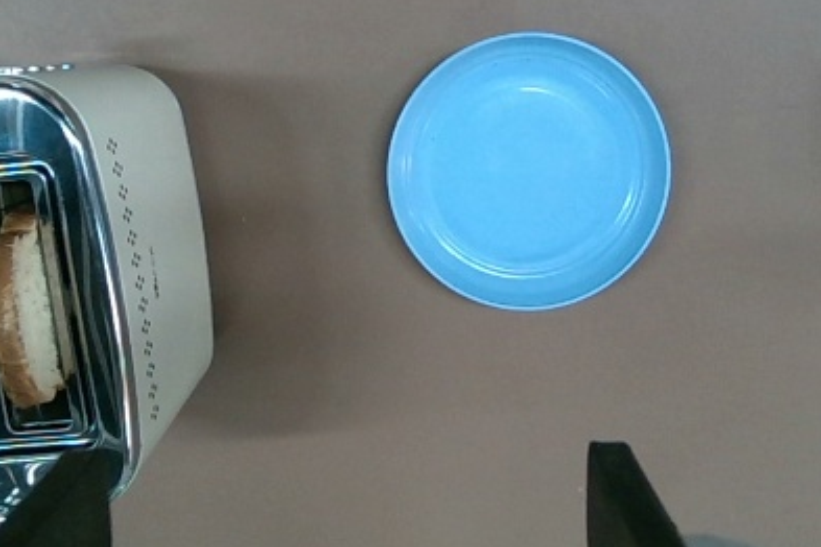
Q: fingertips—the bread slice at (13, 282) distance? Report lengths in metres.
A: roughly 0.292 metres
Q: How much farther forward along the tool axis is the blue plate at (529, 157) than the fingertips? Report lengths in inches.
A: roughly 16.7 inches
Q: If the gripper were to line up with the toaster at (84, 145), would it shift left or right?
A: left
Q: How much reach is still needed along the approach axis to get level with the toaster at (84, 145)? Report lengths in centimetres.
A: roughly 26.2 centimetres
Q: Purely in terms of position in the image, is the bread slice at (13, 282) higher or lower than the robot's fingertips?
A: higher
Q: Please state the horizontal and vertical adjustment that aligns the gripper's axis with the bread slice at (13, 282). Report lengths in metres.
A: left by 0.181 metres; down by 0.020 metres
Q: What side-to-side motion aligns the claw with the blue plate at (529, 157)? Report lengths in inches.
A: right by 4.0 inches
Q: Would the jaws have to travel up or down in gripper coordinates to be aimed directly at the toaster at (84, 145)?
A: up
